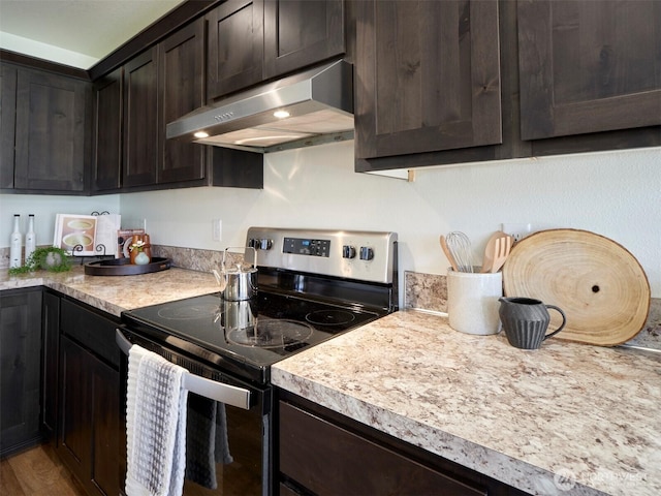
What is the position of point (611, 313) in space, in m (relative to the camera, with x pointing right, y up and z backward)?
(0.72, -0.17, -0.92)

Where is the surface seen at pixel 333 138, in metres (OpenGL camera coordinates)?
(0.01, 0.44, -1.46)

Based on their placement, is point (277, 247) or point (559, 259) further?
point (277, 247)

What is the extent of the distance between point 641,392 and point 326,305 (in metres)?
0.93

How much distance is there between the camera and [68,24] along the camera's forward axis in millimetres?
2246

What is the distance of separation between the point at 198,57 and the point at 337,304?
124cm

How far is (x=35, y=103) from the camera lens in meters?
2.25

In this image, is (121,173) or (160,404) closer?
(160,404)

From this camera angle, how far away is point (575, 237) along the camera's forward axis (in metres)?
0.97

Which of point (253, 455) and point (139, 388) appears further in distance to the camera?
point (139, 388)

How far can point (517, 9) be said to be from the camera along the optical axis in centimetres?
79

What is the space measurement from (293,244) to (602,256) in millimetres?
1053

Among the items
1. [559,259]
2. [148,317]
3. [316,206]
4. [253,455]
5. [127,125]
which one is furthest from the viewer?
[127,125]

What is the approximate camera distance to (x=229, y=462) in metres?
0.90

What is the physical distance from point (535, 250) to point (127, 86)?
2.28 metres

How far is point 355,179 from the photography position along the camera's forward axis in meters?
1.45

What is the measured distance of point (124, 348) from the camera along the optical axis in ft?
3.87

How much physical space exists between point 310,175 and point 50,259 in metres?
1.68

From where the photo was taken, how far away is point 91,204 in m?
2.76

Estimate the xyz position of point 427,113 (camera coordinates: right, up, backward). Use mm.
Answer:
(245, 342, -918)

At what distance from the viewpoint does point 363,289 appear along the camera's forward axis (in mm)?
1339

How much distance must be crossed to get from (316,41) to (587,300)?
1084 mm

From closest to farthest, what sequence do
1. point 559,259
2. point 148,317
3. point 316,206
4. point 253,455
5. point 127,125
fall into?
point 253,455, point 559,259, point 148,317, point 316,206, point 127,125
